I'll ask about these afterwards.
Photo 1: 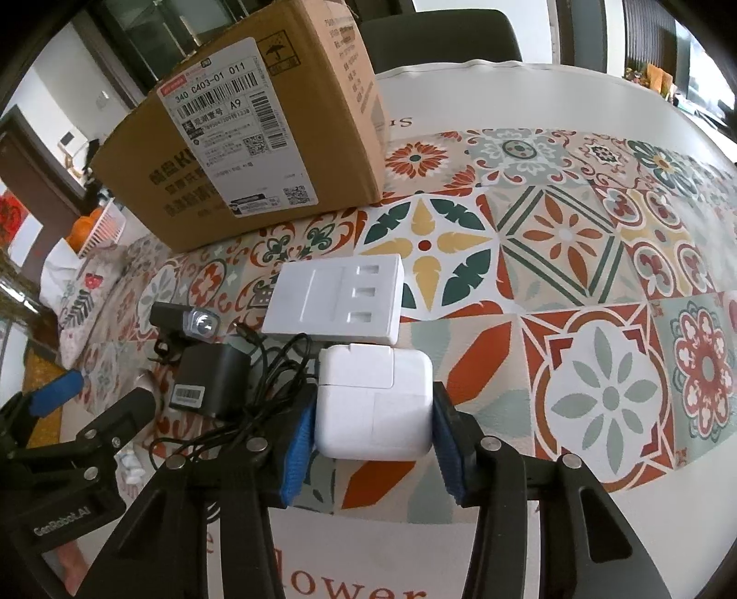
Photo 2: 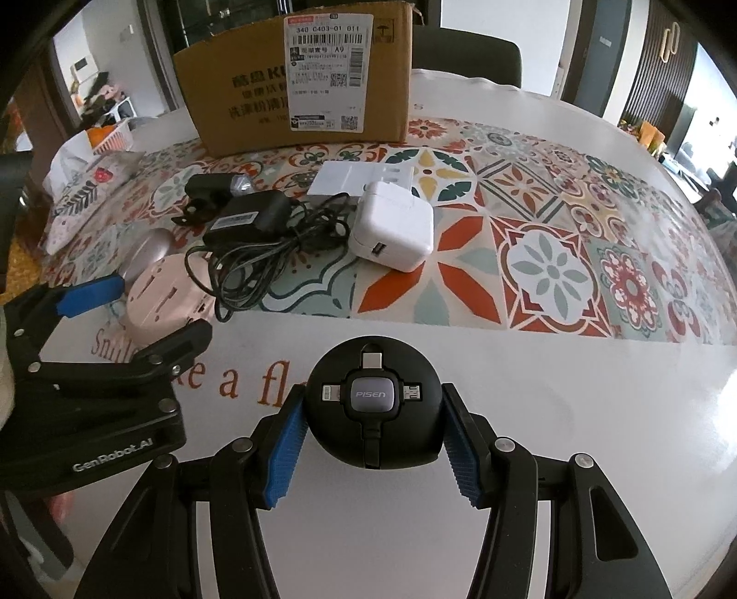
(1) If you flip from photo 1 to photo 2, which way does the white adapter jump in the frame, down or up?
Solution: Up.
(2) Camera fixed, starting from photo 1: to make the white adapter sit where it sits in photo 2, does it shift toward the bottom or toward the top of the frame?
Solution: Toward the top.
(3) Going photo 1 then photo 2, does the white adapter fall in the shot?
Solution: No.
